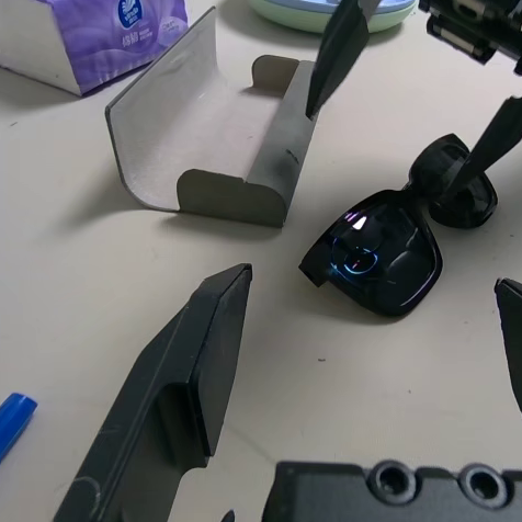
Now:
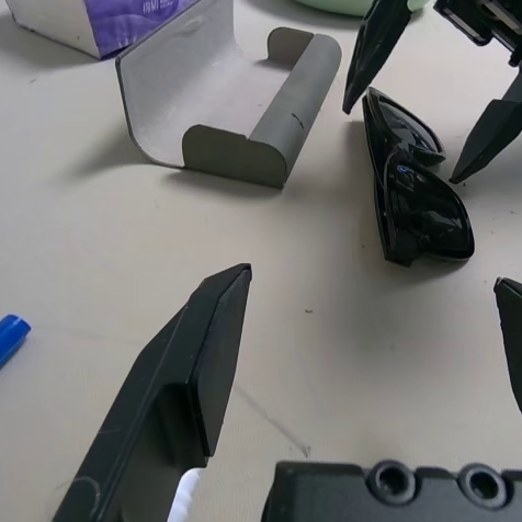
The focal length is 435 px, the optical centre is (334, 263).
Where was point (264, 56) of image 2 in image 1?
[249, 84]
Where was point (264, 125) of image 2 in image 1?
[260, 165]
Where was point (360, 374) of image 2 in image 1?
[379, 423]
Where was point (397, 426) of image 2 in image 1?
hidden
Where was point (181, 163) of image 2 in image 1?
[176, 207]
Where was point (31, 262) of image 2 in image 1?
[29, 327]
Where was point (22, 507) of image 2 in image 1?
out of view
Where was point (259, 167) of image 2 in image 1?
[257, 208]
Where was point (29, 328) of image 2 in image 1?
[35, 405]
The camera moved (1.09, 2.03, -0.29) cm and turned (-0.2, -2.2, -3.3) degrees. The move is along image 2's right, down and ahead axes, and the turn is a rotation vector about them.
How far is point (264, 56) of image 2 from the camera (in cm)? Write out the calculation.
Match in image 1: (249, 84)
Lens distortion: small
With the camera's turn undone = (249, 84) rotated by (0.2, 2.2, 3.3) degrees = (277, 79)
Disparity in y = 79 - 56 = 23 px
Pixels from centre = 79 - 263 = -184 px
Depth = (focal length × move down - pixels from centre × move ahead) / disparity = (435 × 2.03 - (-184) × (-0.29)) / 23 = (883.05 - 53.36) / 23 = 829.69 / 23 = 36.1 cm
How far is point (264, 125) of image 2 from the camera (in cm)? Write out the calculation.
Match in image 1: (260, 165)
Lens distortion: small
With the camera's turn undone = (260, 165) rotated by (0.2, 2.2, 3.3) degrees = (283, 160)
Disparity in y = 160 - 125 = 35 px
Pixels from centre = 160 - 263 = -103 px
Depth = (focal length × move down - pixels from centre × move ahead) / disparity = (435 × 2.03 - (-103) × (-0.29)) / 35 = (883.05 - 29.87) / 35 = 853.18 / 35 = 24.4 cm
